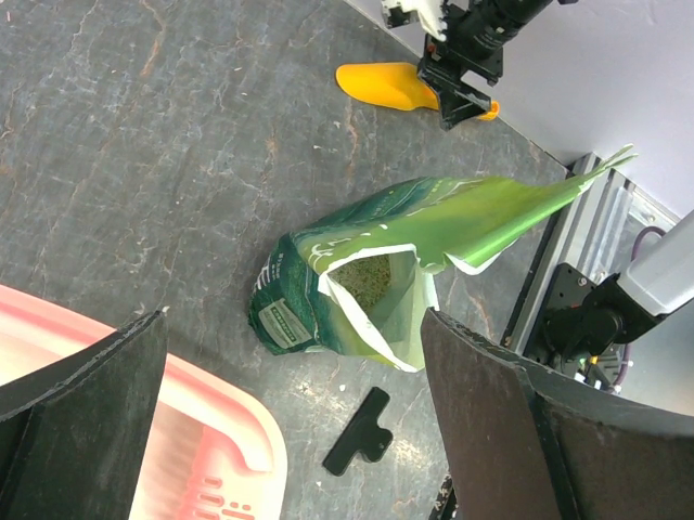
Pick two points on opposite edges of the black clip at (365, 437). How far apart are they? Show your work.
Actual size ~ 4.8 cm
Edge pixels: (347, 425), (385, 450)
Apparent size = sqrt((385 - 347)**2 + (450 - 425)**2) = 45 px
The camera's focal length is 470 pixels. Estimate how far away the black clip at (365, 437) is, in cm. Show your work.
Depth = focal length * actual size / apparent size = 470 * 4.8 / 45 = 50.1 cm
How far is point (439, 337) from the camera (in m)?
0.130
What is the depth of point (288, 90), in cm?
59.4
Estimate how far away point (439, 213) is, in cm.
34.3
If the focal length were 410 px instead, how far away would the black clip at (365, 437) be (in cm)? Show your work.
Depth = focal length * actual size / apparent size = 410 * 4.8 / 45 = 43.7 cm
